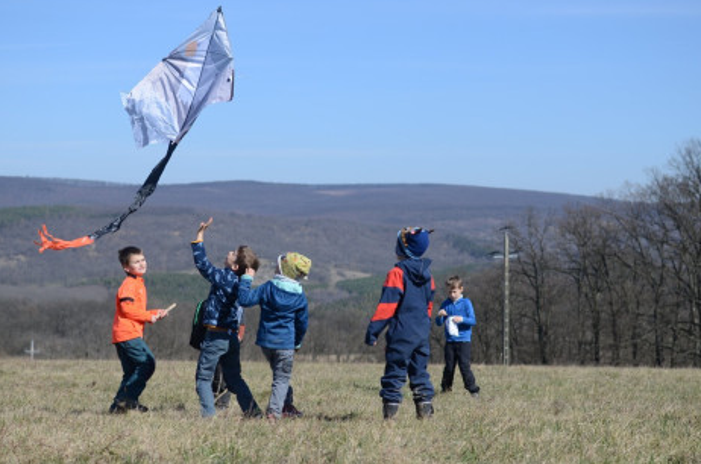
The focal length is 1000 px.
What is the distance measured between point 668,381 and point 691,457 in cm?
1035

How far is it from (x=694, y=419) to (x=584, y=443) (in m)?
3.29

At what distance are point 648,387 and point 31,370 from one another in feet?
35.1

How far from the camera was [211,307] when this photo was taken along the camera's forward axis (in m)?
9.79

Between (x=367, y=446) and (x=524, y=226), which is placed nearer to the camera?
(x=367, y=446)

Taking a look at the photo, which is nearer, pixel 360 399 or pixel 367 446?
pixel 367 446

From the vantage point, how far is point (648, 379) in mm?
17114

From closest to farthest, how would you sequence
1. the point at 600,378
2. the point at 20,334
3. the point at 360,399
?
the point at 360,399 → the point at 600,378 → the point at 20,334

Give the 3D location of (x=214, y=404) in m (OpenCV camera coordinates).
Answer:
(-1.43, 1.81, 10.51)

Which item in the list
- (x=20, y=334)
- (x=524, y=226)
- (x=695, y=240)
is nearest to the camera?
(x=695, y=240)

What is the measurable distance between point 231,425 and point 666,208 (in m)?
51.8

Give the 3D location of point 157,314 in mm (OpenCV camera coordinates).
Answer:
(-1910, 816, 9846)

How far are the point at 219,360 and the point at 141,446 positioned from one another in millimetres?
3579

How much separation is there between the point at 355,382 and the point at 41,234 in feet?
24.4

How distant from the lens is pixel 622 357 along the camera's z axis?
201 feet

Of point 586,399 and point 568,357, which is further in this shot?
point 568,357

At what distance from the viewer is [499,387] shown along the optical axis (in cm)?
1521

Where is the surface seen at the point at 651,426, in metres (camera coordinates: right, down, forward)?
(2.56, 1.66, 8.53)

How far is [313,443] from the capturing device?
23.2 ft

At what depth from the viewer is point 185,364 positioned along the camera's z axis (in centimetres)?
2129

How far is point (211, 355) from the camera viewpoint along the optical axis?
993 centimetres

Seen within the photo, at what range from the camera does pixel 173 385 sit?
571 inches

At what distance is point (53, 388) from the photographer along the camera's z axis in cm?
1405
